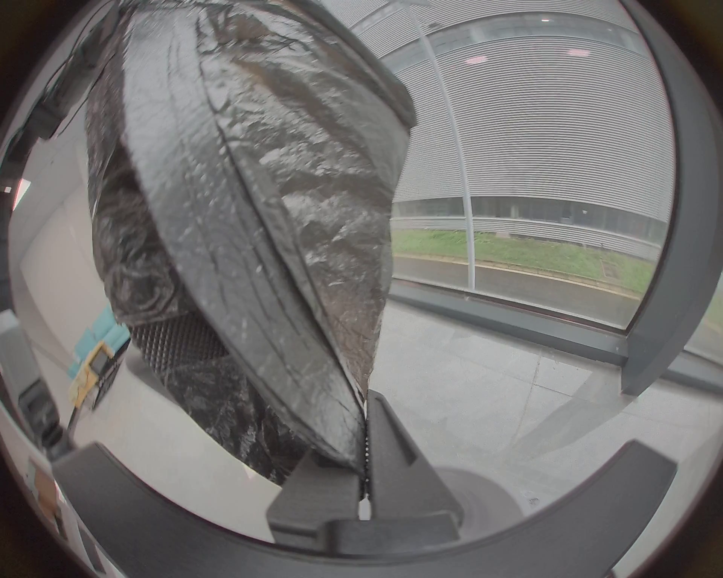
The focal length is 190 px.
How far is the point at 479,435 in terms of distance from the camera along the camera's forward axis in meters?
0.33

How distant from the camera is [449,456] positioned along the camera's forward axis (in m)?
0.32

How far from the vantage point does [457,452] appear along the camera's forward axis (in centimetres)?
31.8

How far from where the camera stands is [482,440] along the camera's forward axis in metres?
0.32

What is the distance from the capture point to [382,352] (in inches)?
24.20
